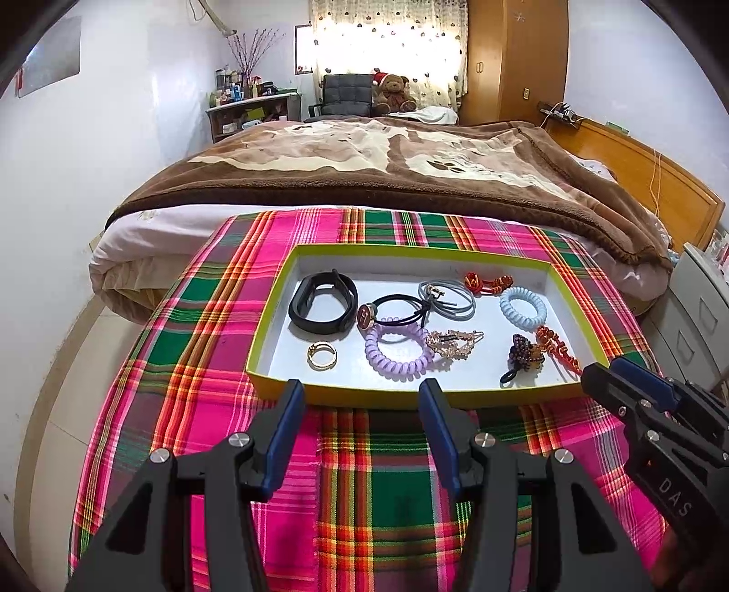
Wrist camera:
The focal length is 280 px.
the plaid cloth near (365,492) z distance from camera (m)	0.143
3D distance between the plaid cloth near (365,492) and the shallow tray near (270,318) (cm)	14.2
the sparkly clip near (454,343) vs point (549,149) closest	sparkly clip near (454,343)
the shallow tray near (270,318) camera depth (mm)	209
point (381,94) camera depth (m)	1.832
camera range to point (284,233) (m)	0.342
